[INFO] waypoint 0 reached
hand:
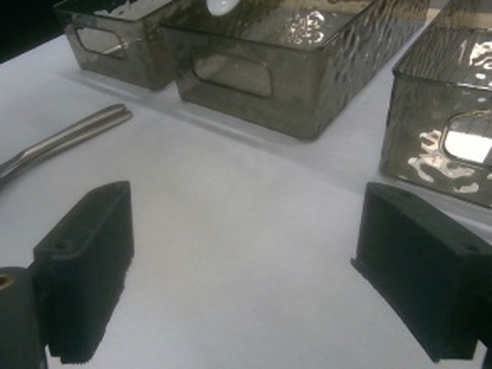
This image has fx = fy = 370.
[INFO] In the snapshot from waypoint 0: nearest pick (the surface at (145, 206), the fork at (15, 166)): surface at (145, 206)
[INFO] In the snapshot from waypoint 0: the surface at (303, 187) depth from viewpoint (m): 0.261
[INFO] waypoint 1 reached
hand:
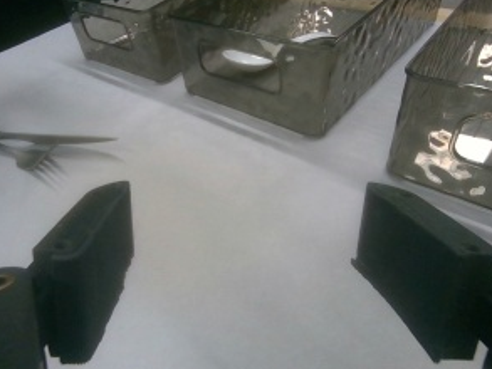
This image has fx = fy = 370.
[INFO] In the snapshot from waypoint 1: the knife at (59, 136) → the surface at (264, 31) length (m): 0.260
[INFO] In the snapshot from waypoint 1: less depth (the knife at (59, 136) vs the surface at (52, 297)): surface at (52, 297)
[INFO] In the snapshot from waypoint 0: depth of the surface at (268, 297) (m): 0.203
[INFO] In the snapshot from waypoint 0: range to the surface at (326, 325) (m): 0.189
